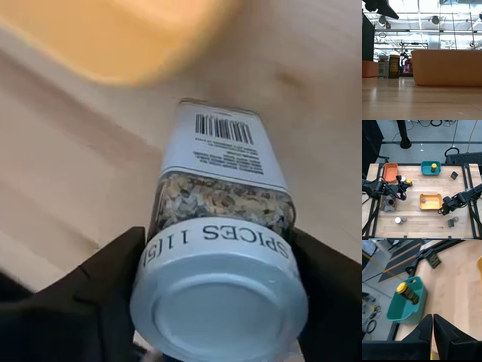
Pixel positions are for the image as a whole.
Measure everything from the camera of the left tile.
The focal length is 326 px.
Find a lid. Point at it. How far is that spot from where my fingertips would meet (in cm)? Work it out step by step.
Where the fingertips would meet: pixel (212, 238), depth ≈ 10.9 cm
Lid: pixel (217, 307), depth ≈ 7.7 cm
Forward = object depth - fingertip depth = 7.7 - 10.9 = -3.2 cm
Right of the fingertips ≈ -0.2 cm
Down from the fingertips ≈ 1.1 cm
Straight-line distance = √(forward² + right² + down²) = √((-3.2)² + (-0.2)² + 1.1²) = 3.4 cm
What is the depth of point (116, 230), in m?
0.236
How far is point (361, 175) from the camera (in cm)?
17.2
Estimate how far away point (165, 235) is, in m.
0.081
